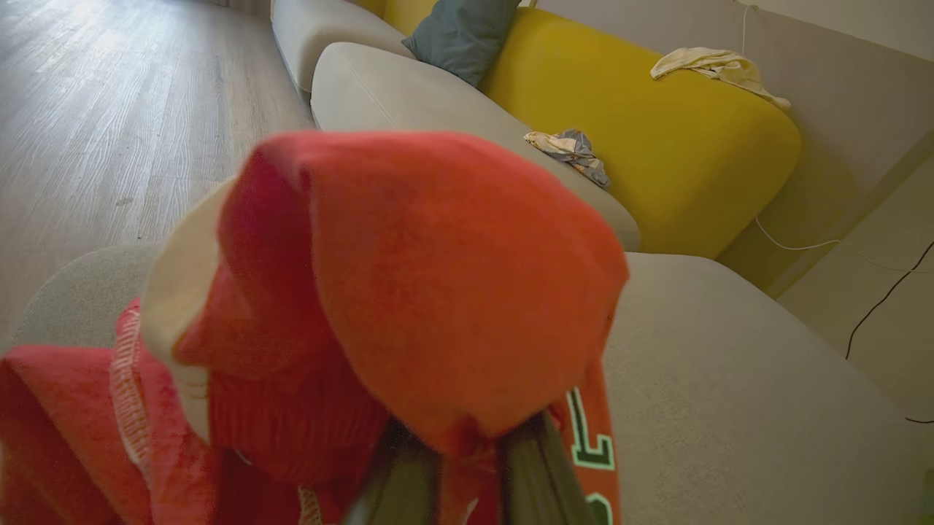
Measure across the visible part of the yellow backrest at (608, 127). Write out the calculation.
Actual size ≈ 92.5 cm
Edges: (491, 68), (764, 206)
Size in pixels = sqrt((764 - 491)^2 + (206 - 68)^2) = 306 px
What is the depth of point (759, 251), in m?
0.896
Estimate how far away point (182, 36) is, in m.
1.632
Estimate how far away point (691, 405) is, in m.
0.334
